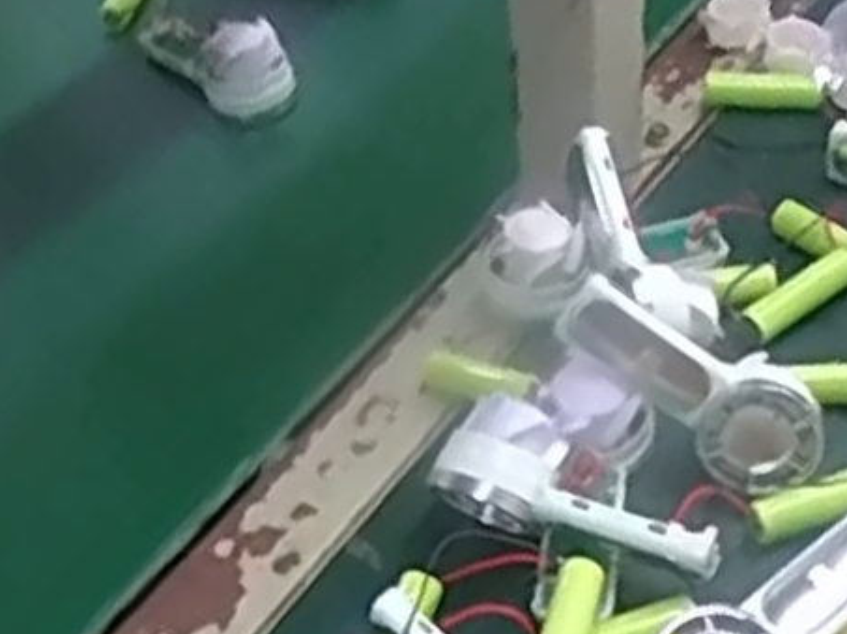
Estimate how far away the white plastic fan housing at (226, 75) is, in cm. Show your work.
Endpoints: (146, 57), (289, 57)
True size ≈ 6.6 cm
Size in pixels = 289 - 146 = 143 px
Focal length ≈ 1440 px
Depth = focal length * true size / size in pixels = 1440 * 6.6 / 143 = 66.5 cm
